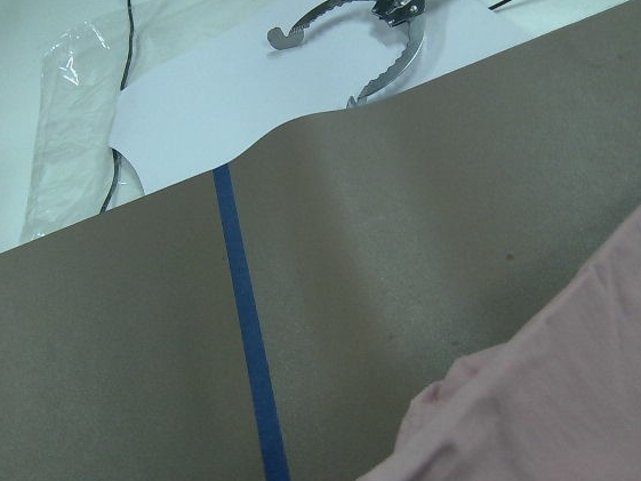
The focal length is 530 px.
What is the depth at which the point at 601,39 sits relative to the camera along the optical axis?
28.0 centimetres

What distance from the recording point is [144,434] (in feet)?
0.79

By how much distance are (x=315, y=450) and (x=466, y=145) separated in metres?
0.16

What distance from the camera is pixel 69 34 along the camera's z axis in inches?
24.96

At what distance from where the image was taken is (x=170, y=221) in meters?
0.30

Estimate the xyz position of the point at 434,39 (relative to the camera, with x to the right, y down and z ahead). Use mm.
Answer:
(96, -170, 452)

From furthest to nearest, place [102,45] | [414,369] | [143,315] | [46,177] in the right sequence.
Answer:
1. [102,45]
2. [46,177]
3. [143,315]
4. [414,369]

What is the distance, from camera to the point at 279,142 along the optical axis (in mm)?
305

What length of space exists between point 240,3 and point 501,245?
0.45 metres

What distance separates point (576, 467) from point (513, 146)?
5.79 inches

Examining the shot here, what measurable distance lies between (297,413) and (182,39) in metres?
0.47

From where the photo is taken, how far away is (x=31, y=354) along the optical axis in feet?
0.92

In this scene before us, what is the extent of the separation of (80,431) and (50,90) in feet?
1.52

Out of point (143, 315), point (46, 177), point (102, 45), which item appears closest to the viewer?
point (143, 315)

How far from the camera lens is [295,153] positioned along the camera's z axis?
298 millimetres

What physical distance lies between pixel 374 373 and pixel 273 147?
144mm

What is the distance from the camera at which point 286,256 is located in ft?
0.87

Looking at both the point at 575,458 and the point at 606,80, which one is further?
the point at 606,80

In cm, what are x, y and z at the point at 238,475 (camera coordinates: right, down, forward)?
(-3.4, 9.8, 21.9)

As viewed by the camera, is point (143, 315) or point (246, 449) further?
point (143, 315)

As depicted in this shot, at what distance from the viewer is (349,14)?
503 mm

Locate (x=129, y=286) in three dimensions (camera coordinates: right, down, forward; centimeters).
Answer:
(-10.2, 2.5, 28.4)

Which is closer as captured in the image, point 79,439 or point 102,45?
point 79,439
